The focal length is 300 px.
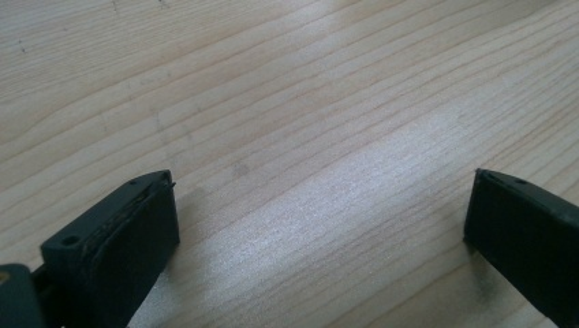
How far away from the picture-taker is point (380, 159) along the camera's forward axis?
0.11m

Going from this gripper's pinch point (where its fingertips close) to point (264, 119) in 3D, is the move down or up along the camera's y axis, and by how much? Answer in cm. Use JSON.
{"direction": "up", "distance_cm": 2.5}

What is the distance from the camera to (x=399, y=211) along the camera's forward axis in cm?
9.9

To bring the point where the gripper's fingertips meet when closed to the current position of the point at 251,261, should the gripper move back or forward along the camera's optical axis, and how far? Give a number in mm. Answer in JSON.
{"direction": "back", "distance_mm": 20}

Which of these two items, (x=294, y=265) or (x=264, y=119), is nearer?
(x=294, y=265)

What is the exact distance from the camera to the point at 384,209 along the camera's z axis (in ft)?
0.33

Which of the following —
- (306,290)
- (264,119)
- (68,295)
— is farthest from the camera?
(264,119)

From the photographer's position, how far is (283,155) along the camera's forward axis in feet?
0.35

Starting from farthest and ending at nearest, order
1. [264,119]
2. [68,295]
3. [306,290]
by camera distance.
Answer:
1. [264,119]
2. [306,290]
3. [68,295]

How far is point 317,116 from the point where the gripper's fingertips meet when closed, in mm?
26

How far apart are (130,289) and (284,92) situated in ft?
0.28

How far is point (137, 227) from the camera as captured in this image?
0.07 metres

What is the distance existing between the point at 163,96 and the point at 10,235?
6.9 centimetres

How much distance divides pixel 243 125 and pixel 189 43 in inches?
1.98

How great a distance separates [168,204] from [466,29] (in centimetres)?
14.3

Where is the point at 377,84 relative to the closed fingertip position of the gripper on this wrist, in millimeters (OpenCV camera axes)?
(26, -40, 7)

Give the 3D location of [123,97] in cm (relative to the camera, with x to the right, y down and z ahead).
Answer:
(-6.7, -2.7, 11.9)

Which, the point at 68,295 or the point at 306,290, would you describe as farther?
the point at 306,290

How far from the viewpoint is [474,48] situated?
12.7 centimetres

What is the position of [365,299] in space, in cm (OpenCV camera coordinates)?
(2.3, 4.1, 8.8)

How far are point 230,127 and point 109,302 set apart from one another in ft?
0.23

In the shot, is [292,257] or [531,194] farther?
[292,257]

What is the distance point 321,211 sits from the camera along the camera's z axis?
3.91 inches

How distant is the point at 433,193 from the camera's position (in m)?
0.10

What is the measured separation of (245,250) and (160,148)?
0.164 ft

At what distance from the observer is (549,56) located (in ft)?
0.41

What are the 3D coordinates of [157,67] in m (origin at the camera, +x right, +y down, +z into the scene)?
(-0.056, -0.041, 0.125)
